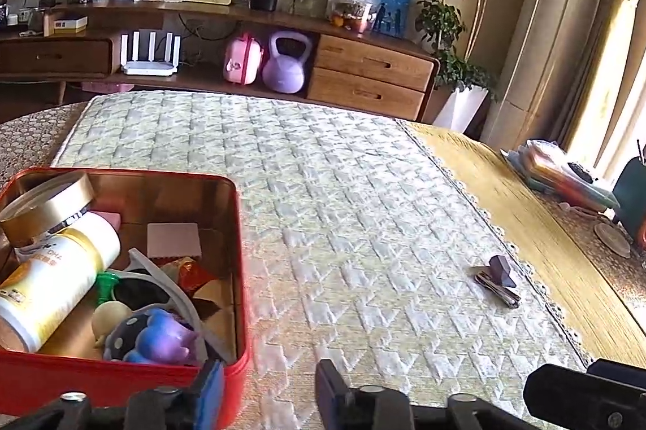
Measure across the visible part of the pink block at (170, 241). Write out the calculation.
Real size ≈ 4.1 cm
Edge pixels: (147, 241), (199, 241)
Apparent size = 199 − 147 = 52 px
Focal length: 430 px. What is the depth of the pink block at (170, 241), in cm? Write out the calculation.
Depth = focal length × real size / apparent size = 430 × 4.1 / 52 = 33.9 cm
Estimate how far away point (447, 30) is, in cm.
153.2
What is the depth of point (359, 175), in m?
0.503
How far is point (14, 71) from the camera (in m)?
1.481
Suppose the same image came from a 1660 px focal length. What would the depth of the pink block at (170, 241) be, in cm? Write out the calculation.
Depth = focal length × real size / apparent size = 1660 × 4.1 / 52 = 130.9 cm
